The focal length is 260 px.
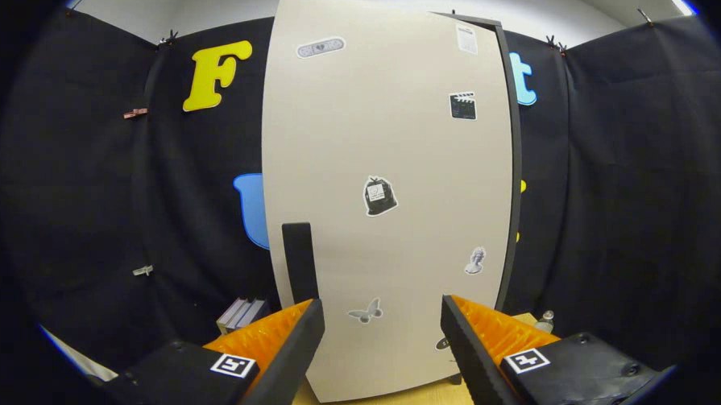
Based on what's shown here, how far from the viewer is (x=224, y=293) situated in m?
0.916

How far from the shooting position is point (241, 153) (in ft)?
2.853

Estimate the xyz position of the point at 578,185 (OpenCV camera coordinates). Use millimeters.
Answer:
(912, -69, 835)

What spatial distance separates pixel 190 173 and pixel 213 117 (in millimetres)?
259

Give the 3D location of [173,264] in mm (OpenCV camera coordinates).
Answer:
(-781, 304, 868)

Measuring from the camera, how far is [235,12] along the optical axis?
2.764 ft

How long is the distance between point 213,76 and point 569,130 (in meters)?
1.535

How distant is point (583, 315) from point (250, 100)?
170.4cm

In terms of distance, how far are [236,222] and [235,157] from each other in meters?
0.268

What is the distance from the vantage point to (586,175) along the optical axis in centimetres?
79.5

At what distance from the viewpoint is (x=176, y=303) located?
0.865m

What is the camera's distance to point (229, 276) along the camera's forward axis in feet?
2.947

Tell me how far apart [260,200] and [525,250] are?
105.8 centimetres

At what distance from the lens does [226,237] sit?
0.885 metres

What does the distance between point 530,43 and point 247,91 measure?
4.118 feet

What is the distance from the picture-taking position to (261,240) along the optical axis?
83.9cm

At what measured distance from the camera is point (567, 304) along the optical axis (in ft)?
2.714

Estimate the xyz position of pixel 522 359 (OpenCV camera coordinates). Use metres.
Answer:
(0.056, 0.066, 0.065)
